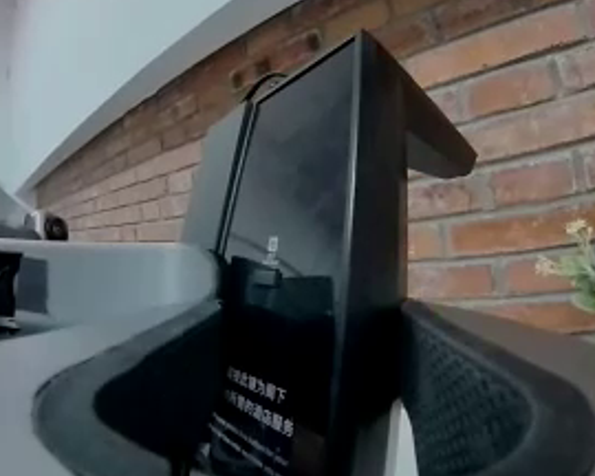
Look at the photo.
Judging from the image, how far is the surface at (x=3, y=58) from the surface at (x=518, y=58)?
327.8 cm
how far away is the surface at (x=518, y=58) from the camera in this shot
31.9 cm
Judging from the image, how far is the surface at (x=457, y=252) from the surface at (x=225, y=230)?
39.4 cm
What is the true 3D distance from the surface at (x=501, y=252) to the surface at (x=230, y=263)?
39.7 cm
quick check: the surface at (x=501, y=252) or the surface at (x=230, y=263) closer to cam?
the surface at (x=230, y=263)
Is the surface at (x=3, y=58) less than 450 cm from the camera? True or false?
true
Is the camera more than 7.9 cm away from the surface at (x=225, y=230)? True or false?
true
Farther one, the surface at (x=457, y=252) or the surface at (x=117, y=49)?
the surface at (x=117, y=49)
